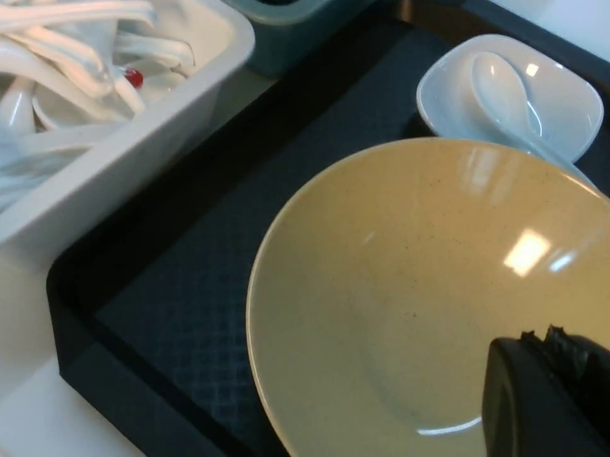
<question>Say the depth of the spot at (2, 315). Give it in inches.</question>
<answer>13.5 inches.</answer>
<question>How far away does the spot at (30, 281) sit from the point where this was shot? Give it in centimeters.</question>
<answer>35.4 centimeters.</answer>
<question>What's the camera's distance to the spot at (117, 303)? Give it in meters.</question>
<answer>0.348 meters.</answer>
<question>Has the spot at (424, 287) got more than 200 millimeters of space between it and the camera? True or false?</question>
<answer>True.</answer>
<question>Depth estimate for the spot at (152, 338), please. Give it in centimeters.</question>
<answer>33.9 centimeters.</answer>
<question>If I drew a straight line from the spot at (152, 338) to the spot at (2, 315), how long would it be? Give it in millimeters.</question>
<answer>88 millimeters.</answer>
